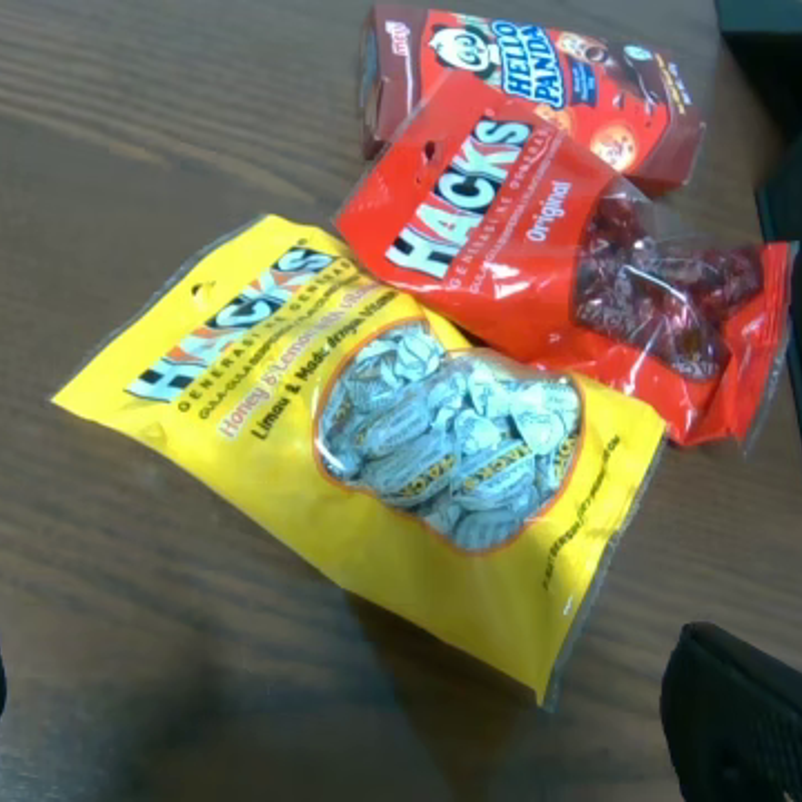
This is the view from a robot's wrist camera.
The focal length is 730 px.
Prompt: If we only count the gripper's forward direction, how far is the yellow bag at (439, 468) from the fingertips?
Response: 9.1 cm.

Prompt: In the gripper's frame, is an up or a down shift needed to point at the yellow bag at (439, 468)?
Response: The gripper should go down.

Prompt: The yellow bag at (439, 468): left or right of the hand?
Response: For the yellow bag at (439, 468), it's right.

